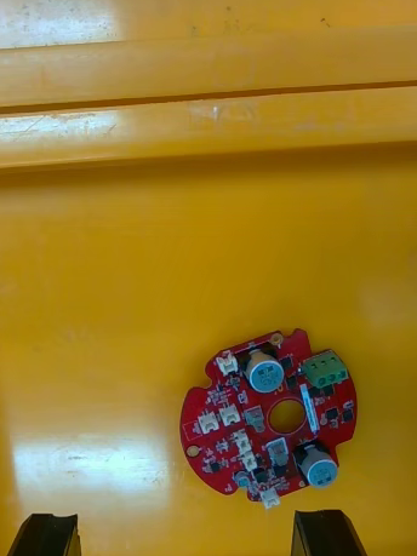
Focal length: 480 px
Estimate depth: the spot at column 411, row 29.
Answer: approximately 0.137 m
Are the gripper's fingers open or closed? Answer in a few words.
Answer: Open, with fingers apart
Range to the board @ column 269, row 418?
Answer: approximately 0.233 m
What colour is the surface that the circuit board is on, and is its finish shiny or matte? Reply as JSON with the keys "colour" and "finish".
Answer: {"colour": "yellow", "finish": "shiny"}
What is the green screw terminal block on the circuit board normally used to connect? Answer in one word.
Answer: Wires
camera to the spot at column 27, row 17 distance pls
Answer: approximately 0.190 m
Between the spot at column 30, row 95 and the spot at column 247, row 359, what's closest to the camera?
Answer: the spot at column 30, row 95
